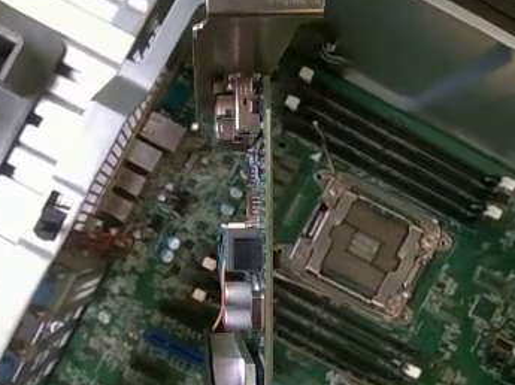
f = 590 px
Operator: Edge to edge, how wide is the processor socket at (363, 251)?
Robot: 3.2 in
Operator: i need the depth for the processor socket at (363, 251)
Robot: 15.2 in
